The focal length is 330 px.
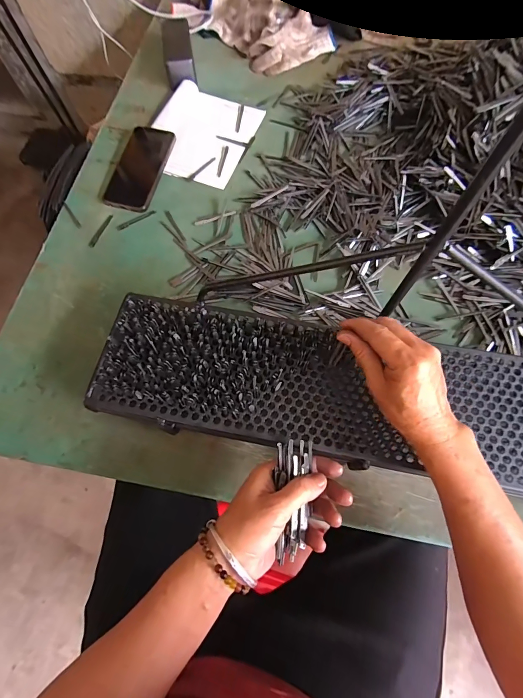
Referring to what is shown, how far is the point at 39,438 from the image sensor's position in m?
0.411

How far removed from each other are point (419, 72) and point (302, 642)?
86.1cm

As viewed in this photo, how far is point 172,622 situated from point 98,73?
54.93 inches

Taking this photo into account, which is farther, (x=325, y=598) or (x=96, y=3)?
(x=96, y=3)

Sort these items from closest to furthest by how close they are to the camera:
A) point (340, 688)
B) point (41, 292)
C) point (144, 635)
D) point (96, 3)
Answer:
point (144, 635) < point (340, 688) < point (41, 292) < point (96, 3)

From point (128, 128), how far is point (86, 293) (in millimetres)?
342

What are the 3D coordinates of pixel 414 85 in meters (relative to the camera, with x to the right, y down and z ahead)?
(0.261, -0.449, 0.565)

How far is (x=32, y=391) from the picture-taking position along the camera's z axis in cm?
43.9

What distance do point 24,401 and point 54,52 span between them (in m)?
1.193

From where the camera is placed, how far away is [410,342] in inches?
11.08

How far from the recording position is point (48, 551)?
913mm

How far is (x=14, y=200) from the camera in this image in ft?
4.394

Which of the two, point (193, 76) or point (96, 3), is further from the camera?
point (96, 3)

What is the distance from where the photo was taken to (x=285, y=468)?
0.307 meters

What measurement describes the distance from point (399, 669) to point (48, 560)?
942mm

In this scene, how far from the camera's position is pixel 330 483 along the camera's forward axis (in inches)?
12.24

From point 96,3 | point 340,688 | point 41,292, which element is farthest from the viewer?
point 96,3

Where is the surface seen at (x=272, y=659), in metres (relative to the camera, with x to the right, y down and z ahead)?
(0.012, 0.338, 0.363)

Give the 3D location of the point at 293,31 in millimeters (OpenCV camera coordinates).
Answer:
(65, -634, 662)

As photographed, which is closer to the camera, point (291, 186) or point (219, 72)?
point (291, 186)

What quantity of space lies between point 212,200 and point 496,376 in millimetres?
470

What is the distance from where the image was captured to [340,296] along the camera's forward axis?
46.8 centimetres

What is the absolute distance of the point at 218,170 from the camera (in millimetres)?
568
